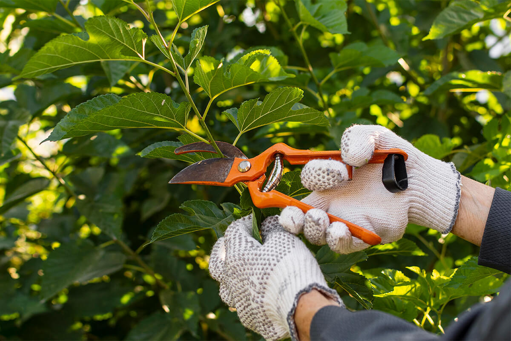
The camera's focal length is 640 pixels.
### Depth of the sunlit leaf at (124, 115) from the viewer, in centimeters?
around 55.1 centimeters

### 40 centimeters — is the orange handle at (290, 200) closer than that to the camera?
no

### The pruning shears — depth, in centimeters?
around 58.4 centimeters

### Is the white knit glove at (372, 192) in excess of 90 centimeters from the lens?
no

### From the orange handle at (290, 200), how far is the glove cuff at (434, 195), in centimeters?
around 13.3 centimeters

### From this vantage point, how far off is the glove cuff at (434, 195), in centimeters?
around 57.7 centimeters

